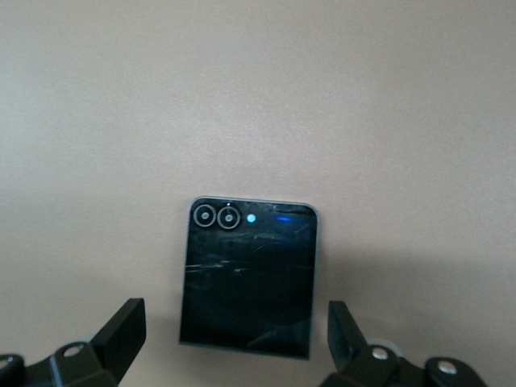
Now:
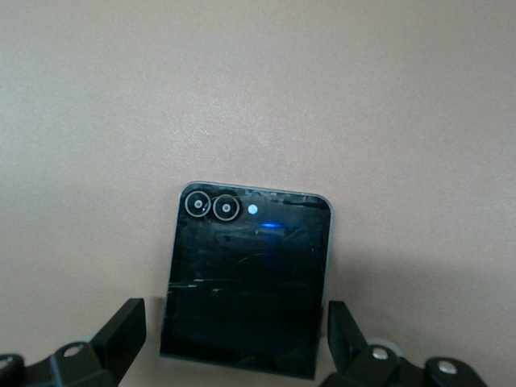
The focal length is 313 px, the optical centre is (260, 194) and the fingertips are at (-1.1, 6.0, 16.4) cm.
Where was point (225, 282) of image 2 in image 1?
[230, 281]
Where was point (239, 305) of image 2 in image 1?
[243, 299]
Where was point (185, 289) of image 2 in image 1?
[197, 287]
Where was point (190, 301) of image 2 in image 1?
[202, 297]
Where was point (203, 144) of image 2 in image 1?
[207, 163]
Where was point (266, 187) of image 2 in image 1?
[262, 198]
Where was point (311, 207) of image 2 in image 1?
[300, 214]
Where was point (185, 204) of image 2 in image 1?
[194, 216]
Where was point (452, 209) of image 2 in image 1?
[425, 209]
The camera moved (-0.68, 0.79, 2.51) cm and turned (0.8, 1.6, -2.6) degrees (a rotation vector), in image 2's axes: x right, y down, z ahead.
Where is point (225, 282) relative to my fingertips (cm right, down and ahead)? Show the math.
Match in image 1: (230, 281)
Lens distortion: small
With the camera's turn undone = (230, 281) rotated by (-0.8, -1.6, 2.6) degrees = (217, 284)
Shift in x = 217 - 225 = -8 px, too small to triangulate
Depth: about 14.4 cm
Right of the camera = (x - centre x) * depth / focal length = (225 - 260) * 14.4 / 313 = -1.6 cm
Down from the camera = (y - centre y) * depth / focal length = (282 - 194) * 14.4 / 313 = 4.0 cm
Offset = (right, down, depth) - fingertips = (-1.6, 4.0, 14.4) - (-1.1, 6.0, 16.4) = (-0.5, -2.0, -2.0) cm
Is that point where the fingertips would close? no
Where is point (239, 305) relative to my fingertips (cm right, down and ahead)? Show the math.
Match in image 1: (243, 299)
Lens distortion: small
With the camera's turn undone = (243, 299) rotated by (-0.8, -1.6, 2.6) degrees = (229, 303)
Shift in x = 229 - 239 = -10 px
Pixels from centre = 229 - 260 = -31 px
Depth = (focal length * move right - pixels from centre * move ahead) / shift = (313 * (-0.68) - (-31) * 2.51) / (-10) = (-212.84 - (-77.81)) / (-10) = -135.03 / (-10) = 13.5 cm
Right of the camera = (x - centre x) * depth / focal length = (239 - 260) * 13.5 / 313 = -0.9 cm
Down from the camera = (y - centre y) * depth / focal length = (305 - 194) * 13.5 / 313 = 4.8 cm
Offset = (right, down, depth) - fingertips = (-0.9, 4.8, 13.5) - (-1.1, 6.0, 16.4) = (0.2, -1.2, -2.9) cm
Is that point where the fingertips would close? maybe
